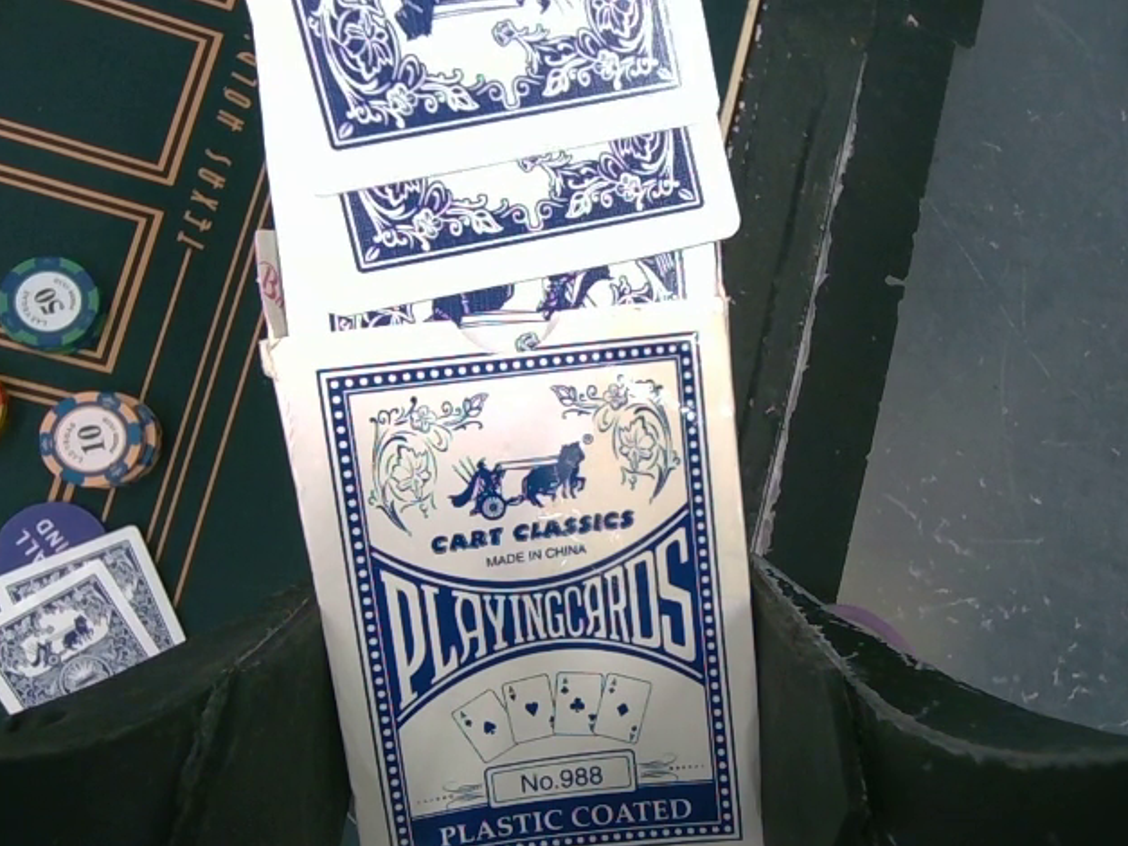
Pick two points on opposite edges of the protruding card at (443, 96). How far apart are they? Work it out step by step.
Physical size ≈ 6.3 cm
Endpoints: (265, 96), (716, 96)
Apparent size = 716 − 265 = 451 px
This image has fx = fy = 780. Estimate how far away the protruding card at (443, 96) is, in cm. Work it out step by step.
Distance = focal length × physical size ÷ apparent size = 780 × 6.3 ÷ 451 = 10.9 cm
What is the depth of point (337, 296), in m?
0.106
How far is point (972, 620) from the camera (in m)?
0.405
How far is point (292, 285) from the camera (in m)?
0.105
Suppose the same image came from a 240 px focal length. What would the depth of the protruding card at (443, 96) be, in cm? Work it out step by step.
Distance = focal length × physical size ÷ apparent size = 240 × 6.3 ÷ 451 = 3.4 cm
